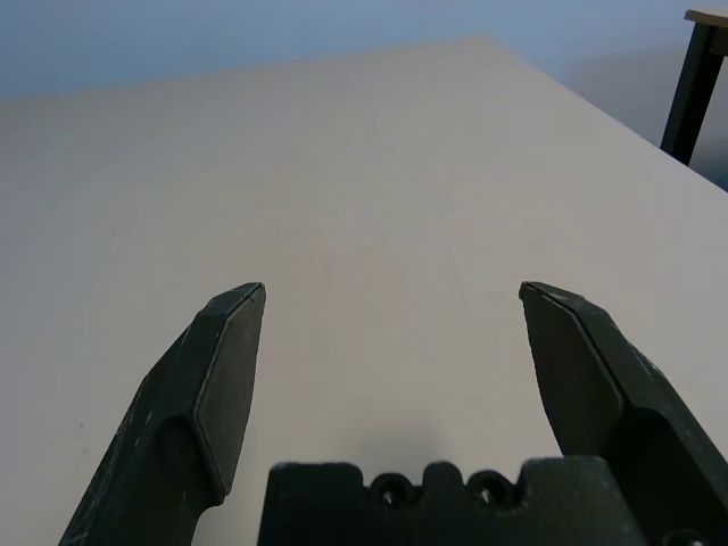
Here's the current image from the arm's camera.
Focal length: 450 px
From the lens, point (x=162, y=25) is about 63 centimetres away.
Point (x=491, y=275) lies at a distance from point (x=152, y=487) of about 22 centimetres.
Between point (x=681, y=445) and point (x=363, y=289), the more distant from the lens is point (x=363, y=289).
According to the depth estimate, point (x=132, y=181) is 42 centimetres from the camera.
